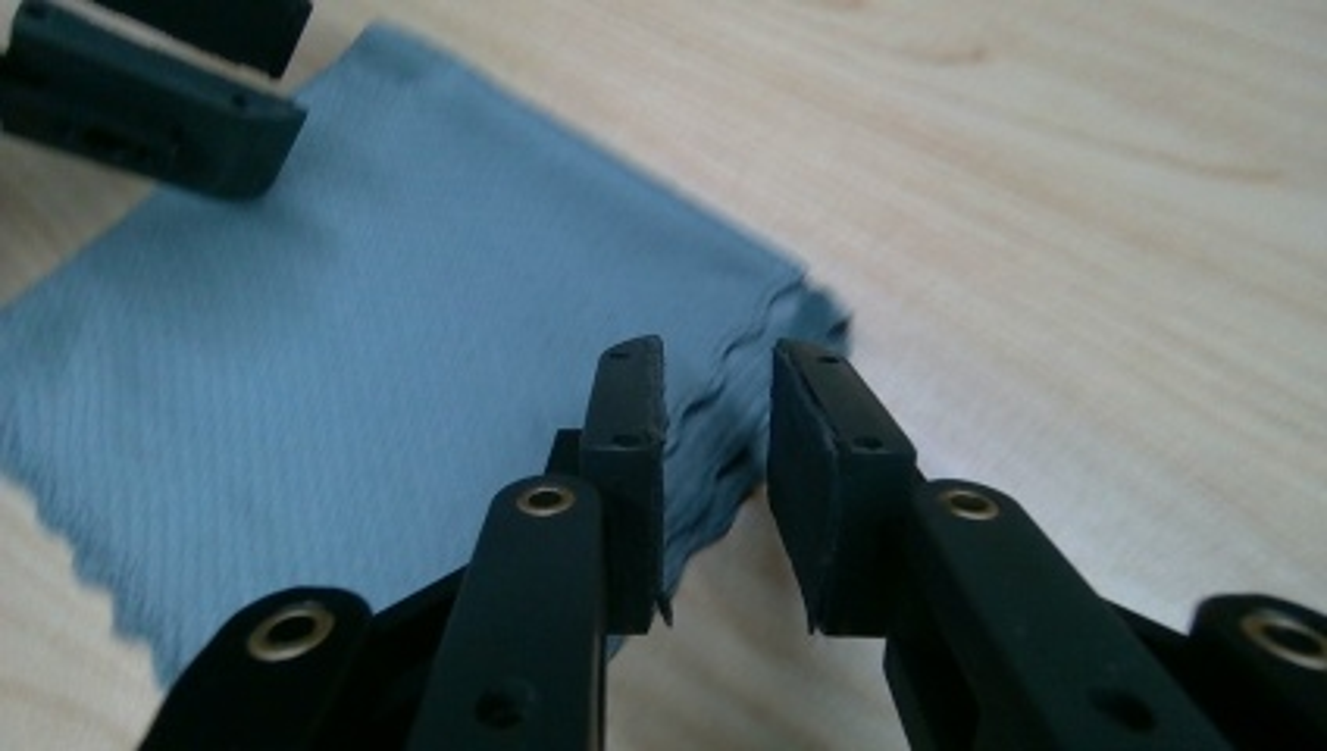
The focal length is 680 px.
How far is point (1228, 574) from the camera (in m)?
0.11
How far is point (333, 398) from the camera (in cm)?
12.8
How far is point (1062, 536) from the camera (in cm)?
11.1
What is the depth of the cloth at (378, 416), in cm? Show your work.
Real size ≈ 12.6 cm
Edge pixels: (117, 616), (671, 192)
Size in the image = sqrt((671 - 117)^2 + (616 - 192)^2) = 698 px
Depth = focal length * real size / size in the image = 680 * 12.6 / 698 = 12.3 cm
